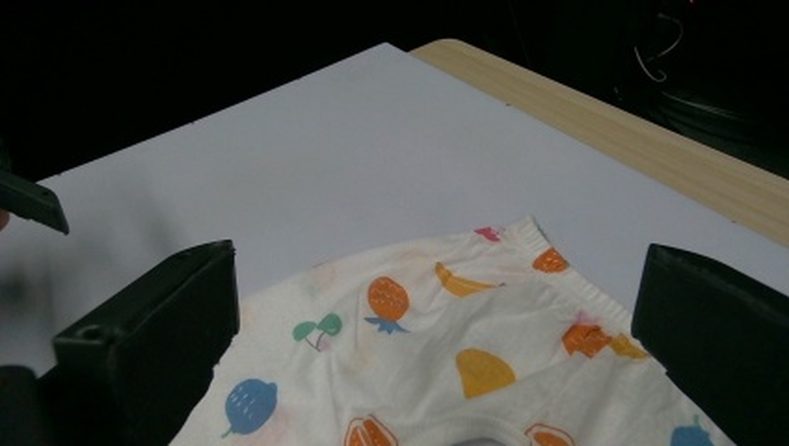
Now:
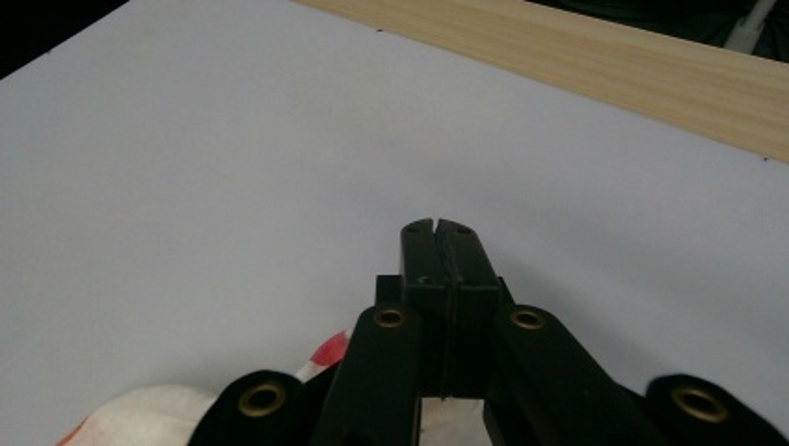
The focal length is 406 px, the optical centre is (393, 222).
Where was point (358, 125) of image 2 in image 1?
[485, 155]
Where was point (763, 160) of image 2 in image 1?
[732, 222]
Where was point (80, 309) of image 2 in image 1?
[319, 212]
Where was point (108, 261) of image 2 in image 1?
[334, 193]
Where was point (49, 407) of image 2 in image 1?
[304, 250]
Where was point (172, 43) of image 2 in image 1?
[374, 87]
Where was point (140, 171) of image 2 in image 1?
[352, 153]
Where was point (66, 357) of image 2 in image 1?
[312, 231]
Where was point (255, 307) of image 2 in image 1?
[415, 230]
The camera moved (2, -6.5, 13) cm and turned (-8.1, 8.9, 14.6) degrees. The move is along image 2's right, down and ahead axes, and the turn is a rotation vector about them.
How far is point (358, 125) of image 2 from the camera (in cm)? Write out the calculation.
In image 1: (485, 155)
Lens distortion: small
Corrected for the turn = (485, 155) rotated by (8.1, -8.9, -14.6) degrees = (396, 83)
Parallax in y = 83 - 125 = -42 px
Pixels from centre = 83 - 222 = -139 px
Depth = (focal length × move down - pixels from centre × move ahead) / parallax = (406 × (-6.5) - (-139) × 13) / (-42) = (-2639 - (-1807)) / (-42) = -832 / (-42) = 19.8 cm
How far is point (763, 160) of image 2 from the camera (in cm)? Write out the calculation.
In image 1: (732, 222)
Lens distortion: small
Corrected for the turn = (732, 222) rotated by (8.1, -8.9, -14.6) degrees = (627, 96)
Parallax in x = 627 - 763 = -136 px
Pixels from centre = 627 - 393 = 234 px
Depth = (focal length × move right - pixels from centre × move ahead) / parallax = (406 × 2 - 234 × 13) / (-136) = (812 - 3042) / (-136) = -2230 / (-136) = 16.4 cm
